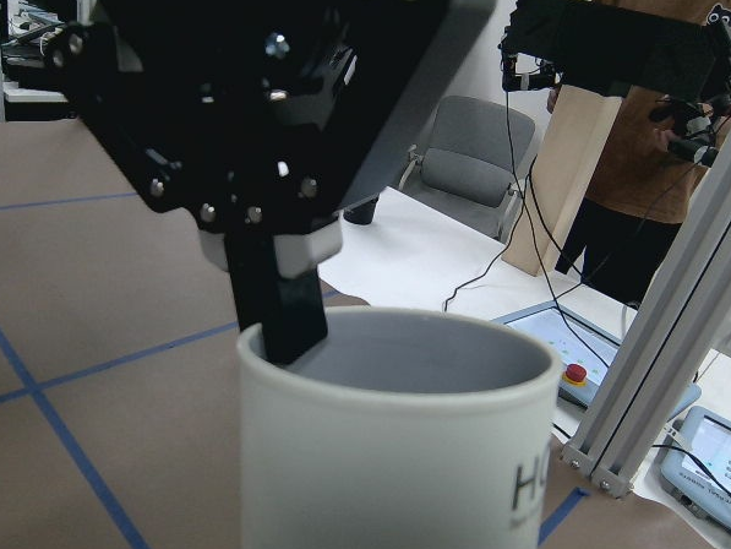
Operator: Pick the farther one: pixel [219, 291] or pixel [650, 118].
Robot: Pixel [650, 118] is further away.
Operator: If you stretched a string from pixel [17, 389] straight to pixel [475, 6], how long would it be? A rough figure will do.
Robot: approx 548 mm
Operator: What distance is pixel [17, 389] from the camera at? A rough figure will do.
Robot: The camera is 524 mm from pixel [17, 389].
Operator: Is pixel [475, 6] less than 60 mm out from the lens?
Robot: no
